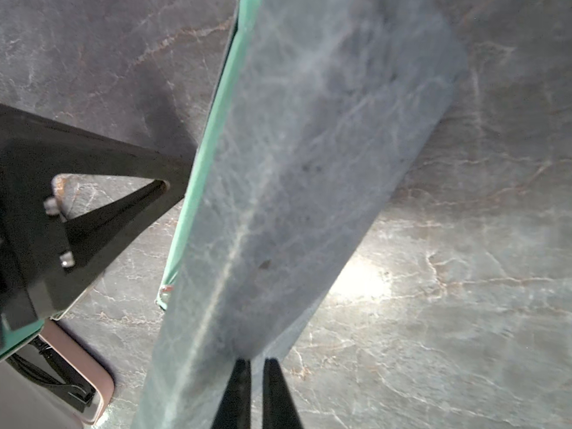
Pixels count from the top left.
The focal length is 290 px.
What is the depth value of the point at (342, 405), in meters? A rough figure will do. 0.18 meters
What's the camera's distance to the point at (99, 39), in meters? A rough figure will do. 0.14 meters
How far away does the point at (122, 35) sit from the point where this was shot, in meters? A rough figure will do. 0.13 meters
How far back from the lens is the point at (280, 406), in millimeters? 69 millimeters
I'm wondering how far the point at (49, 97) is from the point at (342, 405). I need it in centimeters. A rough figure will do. 24 centimeters
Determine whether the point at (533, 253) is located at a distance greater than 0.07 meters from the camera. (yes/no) Yes
